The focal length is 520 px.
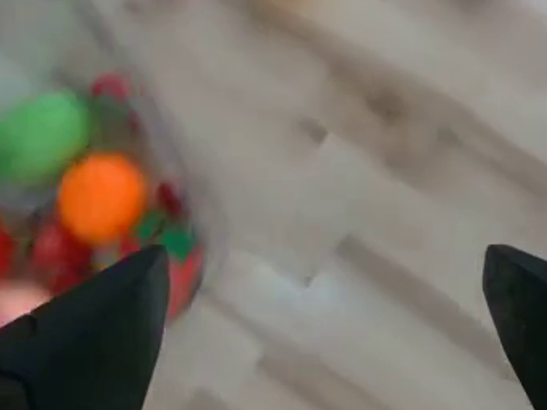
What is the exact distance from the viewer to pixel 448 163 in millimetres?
317

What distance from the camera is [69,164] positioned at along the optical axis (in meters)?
0.312

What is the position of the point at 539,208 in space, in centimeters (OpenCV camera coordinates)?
(16.0, 0.2, 30.9)

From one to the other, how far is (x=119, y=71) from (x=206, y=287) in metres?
0.152

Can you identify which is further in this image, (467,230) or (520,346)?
(467,230)

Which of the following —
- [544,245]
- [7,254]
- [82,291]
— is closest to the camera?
[82,291]

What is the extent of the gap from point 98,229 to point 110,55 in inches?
4.74

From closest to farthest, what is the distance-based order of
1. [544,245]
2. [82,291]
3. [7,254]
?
[82,291]
[544,245]
[7,254]

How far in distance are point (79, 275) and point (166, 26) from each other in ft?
0.555

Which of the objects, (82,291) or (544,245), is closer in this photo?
(82,291)

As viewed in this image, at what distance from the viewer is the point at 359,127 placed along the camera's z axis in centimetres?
32.4

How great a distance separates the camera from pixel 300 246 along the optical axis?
1.075 ft

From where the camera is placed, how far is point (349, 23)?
0.326m

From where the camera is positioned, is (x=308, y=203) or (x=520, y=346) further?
(x=308, y=203)

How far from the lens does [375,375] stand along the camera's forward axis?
32.0 centimetres

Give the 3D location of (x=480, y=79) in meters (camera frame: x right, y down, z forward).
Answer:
(0.128, -0.077, 0.315)

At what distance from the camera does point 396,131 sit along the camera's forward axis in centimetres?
32.1

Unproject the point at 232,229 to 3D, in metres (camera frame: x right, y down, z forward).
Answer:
(-0.025, 0.015, 0.333)

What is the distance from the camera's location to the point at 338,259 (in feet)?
1.064

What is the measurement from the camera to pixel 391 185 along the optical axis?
0.321 metres

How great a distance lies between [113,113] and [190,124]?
0.049m

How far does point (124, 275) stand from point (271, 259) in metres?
0.243

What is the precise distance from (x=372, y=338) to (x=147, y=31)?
0.243 m
